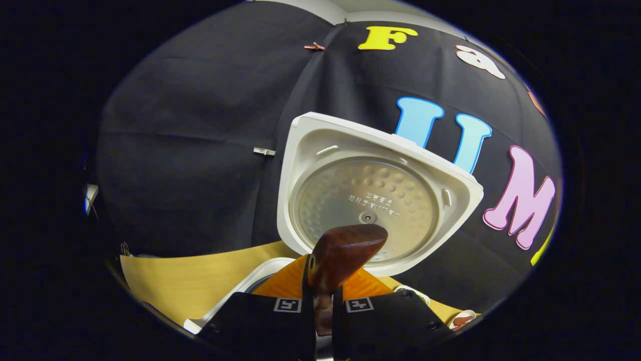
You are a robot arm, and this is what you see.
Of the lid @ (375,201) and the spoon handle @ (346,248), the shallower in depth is the spoon handle.
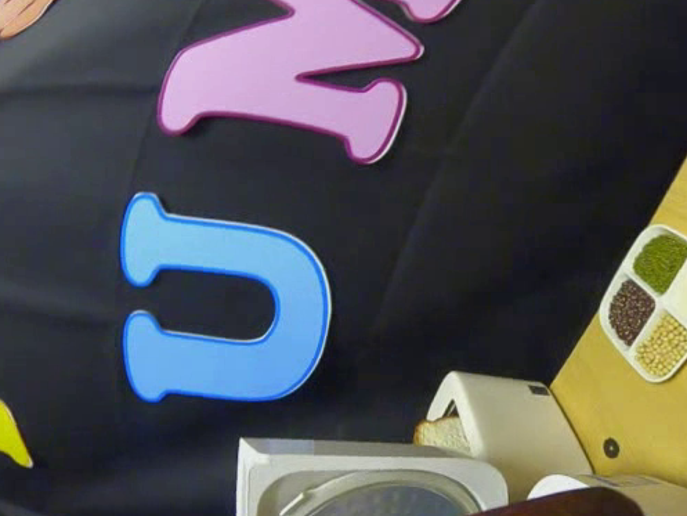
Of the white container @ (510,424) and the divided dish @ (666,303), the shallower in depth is the divided dish.
